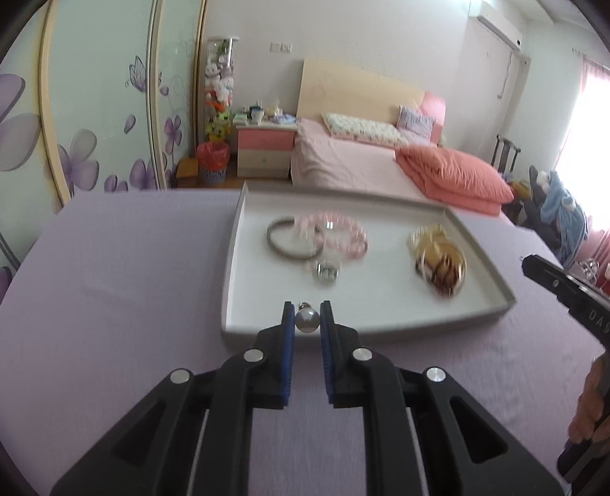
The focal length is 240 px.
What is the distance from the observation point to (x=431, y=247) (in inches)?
10.48

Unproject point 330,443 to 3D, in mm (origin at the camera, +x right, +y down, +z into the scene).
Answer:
(17, 136, 126)

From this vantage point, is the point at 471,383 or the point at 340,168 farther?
the point at 340,168

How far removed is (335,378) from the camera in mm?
67

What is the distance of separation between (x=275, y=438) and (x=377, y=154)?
1666 mm

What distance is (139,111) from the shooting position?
2.770 feet

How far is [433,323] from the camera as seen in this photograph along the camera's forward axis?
17.5 centimetres

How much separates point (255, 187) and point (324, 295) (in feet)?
0.555

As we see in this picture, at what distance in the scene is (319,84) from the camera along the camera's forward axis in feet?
5.489

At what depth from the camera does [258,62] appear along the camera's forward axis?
60.05 inches

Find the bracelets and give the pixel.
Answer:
(332, 235)

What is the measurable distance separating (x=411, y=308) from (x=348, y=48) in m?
2.198

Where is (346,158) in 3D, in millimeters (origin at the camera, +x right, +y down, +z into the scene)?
(248, -534, 1347)

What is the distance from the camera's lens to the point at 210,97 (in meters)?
1.510

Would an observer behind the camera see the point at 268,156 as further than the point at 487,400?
Yes

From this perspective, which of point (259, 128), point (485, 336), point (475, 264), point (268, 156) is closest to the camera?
point (485, 336)

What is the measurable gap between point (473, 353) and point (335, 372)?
8.54 inches

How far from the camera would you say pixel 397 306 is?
0.226 m
